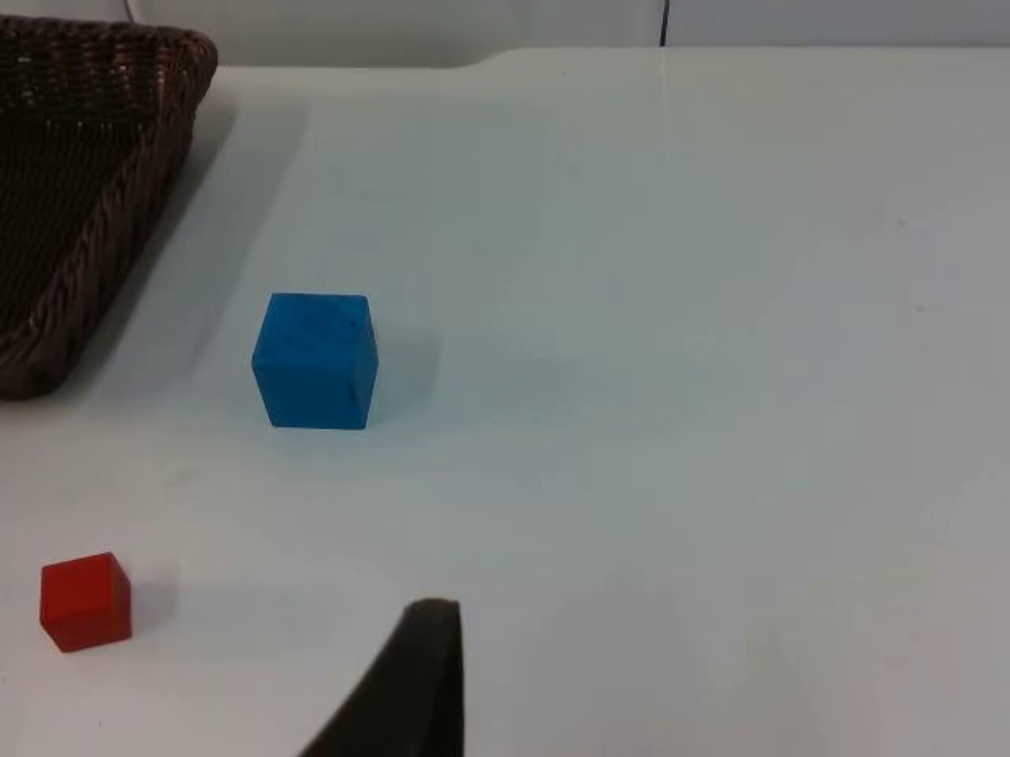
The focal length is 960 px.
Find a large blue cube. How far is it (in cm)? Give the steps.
Pixel: (317, 360)
Edge pixels: (312, 428), (317, 294)
Span in pixels = sqrt((317 - 312)^2 + (428 - 294)^2) = 134 px
Actual span ≈ 6.9 cm
Distance from the camera = focal length * actual span / span in pixels = 960 * 6.9 / 134 = 49.4 cm
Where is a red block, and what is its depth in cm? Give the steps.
Pixel: (87, 600)
Edge pixels: (76, 560), (94, 645)
Span in pixels = sqrt((94 - 76)^2 + (645 - 560)^2) = 87 px
Actual span ≈ 3.8 cm
Distance from the camera = focal length * actual span / span in pixels = 960 * 3.8 / 87 = 41.9 cm
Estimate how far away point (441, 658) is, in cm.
9.7
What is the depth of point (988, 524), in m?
0.46
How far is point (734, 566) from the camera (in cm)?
44.3
